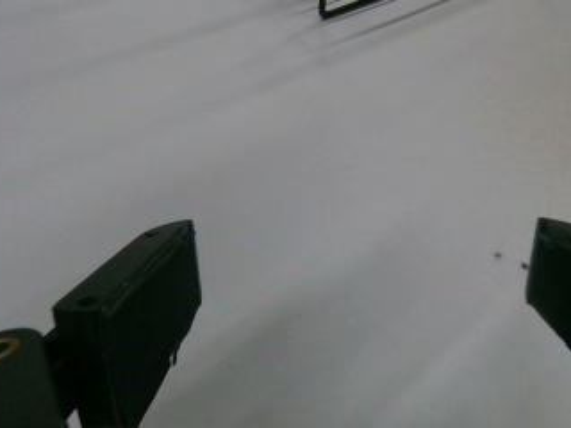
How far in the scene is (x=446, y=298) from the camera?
140mm

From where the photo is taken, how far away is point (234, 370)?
0.127m

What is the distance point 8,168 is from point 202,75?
98 millimetres

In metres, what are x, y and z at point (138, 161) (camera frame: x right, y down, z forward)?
(-0.064, -0.023, 0.177)

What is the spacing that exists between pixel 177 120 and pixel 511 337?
171 mm

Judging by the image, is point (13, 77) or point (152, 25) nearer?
point (13, 77)

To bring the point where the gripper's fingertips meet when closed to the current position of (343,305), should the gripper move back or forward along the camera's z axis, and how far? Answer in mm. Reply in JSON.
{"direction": "forward", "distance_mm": 27}

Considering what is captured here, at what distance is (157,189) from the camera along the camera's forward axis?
168 millimetres

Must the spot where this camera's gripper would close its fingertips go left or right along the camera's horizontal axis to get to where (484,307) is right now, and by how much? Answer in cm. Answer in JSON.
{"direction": "right", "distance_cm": 5.4}

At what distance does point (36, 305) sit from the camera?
0.139 meters

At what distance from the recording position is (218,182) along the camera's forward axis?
17.0 cm

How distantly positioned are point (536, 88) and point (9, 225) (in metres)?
0.268

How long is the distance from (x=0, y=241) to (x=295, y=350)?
0.380 feet

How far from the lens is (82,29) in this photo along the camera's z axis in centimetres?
23.2

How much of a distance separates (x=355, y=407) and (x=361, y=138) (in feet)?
0.393

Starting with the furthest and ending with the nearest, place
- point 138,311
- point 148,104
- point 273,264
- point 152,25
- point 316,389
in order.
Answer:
point 152,25 → point 148,104 → point 273,264 → point 316,389 → point 138,311

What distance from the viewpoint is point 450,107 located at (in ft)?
0.659

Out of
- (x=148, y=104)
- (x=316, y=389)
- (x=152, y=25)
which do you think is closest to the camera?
(x=316, y=389)

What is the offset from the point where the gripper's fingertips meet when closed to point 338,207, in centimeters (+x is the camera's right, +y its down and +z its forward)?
(0.2, -1.0, 5.1)

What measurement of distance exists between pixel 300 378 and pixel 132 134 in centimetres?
13.2

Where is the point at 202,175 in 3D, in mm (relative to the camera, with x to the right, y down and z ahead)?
(-35, -17, 172)

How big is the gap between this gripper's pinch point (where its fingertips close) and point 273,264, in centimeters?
4.5

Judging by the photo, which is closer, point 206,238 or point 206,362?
point 206,362

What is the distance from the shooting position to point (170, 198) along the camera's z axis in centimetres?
16.5

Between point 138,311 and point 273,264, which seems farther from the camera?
point 273,264

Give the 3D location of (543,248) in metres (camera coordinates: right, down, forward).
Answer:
(0.058, 0.008, 0.082)

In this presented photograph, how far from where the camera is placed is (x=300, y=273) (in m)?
0.146
